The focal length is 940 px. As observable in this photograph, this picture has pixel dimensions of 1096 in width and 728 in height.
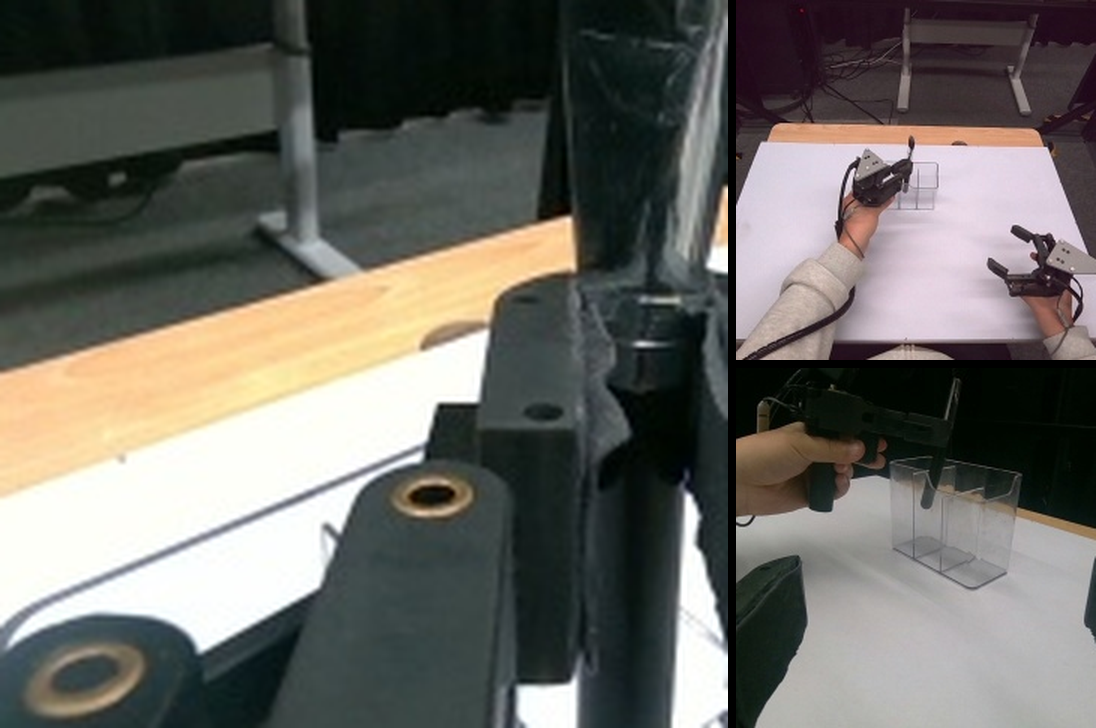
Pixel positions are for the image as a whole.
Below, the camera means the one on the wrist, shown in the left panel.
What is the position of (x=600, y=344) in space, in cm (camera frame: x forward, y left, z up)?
(8.6, -2.2, 0.2)

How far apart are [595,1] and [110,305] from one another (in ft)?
5.597

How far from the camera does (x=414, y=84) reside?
2401 mm

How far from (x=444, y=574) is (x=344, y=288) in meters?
0.382

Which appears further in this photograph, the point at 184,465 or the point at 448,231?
the point at 448,231

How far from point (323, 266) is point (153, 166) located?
0.564 m

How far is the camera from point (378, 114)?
239.3 cm

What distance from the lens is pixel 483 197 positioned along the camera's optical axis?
2.154m

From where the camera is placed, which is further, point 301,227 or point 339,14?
point 339,14

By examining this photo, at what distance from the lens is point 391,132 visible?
2515 mm

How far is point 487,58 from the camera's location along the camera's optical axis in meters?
2.481

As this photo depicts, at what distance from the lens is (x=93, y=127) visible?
5.401 feet

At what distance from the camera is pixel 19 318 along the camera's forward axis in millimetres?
1693

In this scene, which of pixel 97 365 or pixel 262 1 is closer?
pixel 97 365

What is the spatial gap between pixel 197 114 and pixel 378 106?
763 millimetres

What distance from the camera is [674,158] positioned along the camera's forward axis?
79mm

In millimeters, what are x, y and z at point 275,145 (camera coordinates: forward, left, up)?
(2293, 190, 505)
